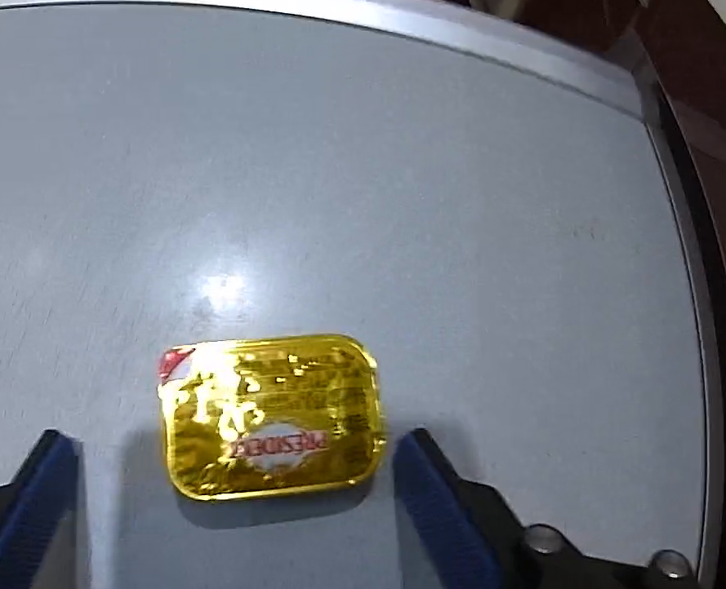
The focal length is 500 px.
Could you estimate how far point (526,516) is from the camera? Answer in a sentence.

The z-distance from the camera to point (526,516) is 0.122 m.

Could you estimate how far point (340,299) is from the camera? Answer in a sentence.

The z-distance from the camera to point (340,299) is 0.134 m.

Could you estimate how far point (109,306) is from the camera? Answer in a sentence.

The z-distance from the camera to point (109,306) is 0.119 m.

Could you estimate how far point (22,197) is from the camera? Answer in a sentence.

The z-distance from the camera to point (22,197) is 0.125 m.

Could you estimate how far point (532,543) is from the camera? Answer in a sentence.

The z-distance from the camera to point (532,543) is 0.078 m.

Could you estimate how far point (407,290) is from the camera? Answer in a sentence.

The z-distance from the camera to point (407,290) is 0.140 m.

